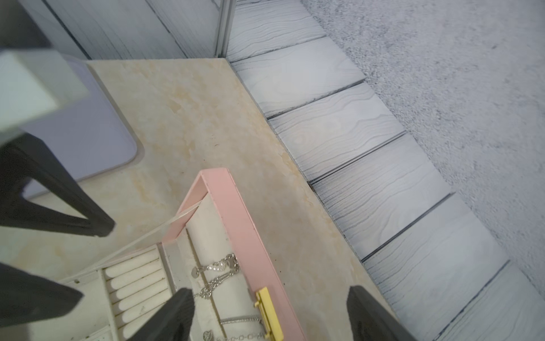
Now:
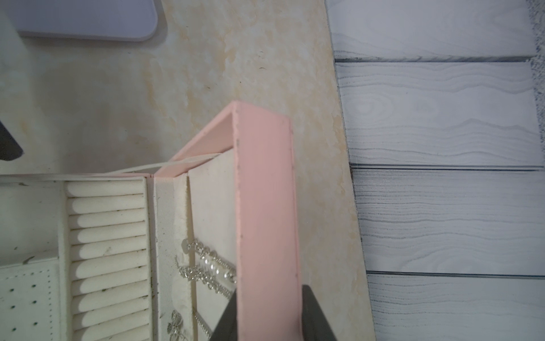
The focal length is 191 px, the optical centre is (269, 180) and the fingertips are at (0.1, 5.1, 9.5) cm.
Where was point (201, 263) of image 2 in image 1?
[211, 274]
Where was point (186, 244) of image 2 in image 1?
[196, 269]
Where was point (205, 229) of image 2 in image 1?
[207, 254]
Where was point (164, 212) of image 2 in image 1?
[176, 264]
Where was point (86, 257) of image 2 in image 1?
[128, 321]
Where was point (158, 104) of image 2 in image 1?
[150, 197]
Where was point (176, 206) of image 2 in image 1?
[185, 254]
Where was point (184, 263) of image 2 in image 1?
[201, 288]
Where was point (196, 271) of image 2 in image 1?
[210, 285]
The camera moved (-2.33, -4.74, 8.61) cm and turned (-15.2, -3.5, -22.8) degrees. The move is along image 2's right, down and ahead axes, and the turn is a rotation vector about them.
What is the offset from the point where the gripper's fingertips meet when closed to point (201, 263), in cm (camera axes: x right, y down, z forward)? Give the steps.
In image 1: (211, 274)
Lens distortion: small
Corrected for the turn = (211, 274) rotated by (15.2, 3.5, 22.8) degrees = (207, 193)
Parallax in y = 193 - 263 = -70 px
Pixels from centre = 193 - 180 = 13 px
Depth = (focal length * move down - pixels from centre * move ahead) / parallax = (191 * (-4.74) - 13 * 8.61) / (-70) = (-905.34 - 111.93) / (-70) = -1017.27 / (-70) = 14.5 cm
Right of the camera: about -5.2 cm
Down from the camera: about 5.9 cm
Offset = (right, down, depth) - fingertips = (-5.2, 5.9, 14.5) - (0.1, 5.1, 9.5) = (-5.3, 0.8, 5.0) cm
Between the fingers? no
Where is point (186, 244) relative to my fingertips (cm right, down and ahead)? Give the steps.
In image 1: (196, 269)
Lens distortion: small, but non-square pixels can throw off triangulation
Depth: about 17.0 cm
Right of the camera: about -7.4 cm
Down from the camera: about 5.3 cm
Offset = (right, down, depth) - fingertips = (-7.4, 5.3, 17.0) - (0.1, 5.1, 9.5) = (-7.5, 0.2, 7.5) cm
Between the fingers? no
